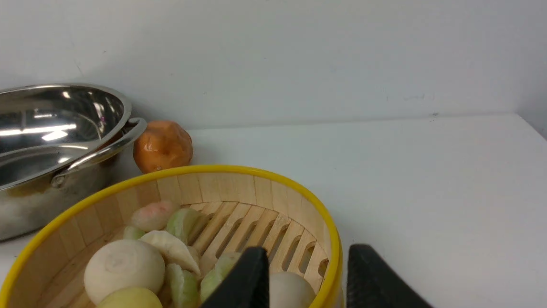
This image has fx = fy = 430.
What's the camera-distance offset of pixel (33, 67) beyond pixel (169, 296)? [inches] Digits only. 10.5
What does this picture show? A white table holds a shiny metal bowl, an orange-brown round item and a yellow-rimmed slatted basket of pale round and green pieces, with dark gripper fingers at the bottom edge.
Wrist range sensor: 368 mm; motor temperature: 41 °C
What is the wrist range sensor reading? 368 mm
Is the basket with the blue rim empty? No, and its rim is yellow, not blue.
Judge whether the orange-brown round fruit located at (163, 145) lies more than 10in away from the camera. yes
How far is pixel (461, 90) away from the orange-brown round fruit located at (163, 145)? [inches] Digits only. 14.4
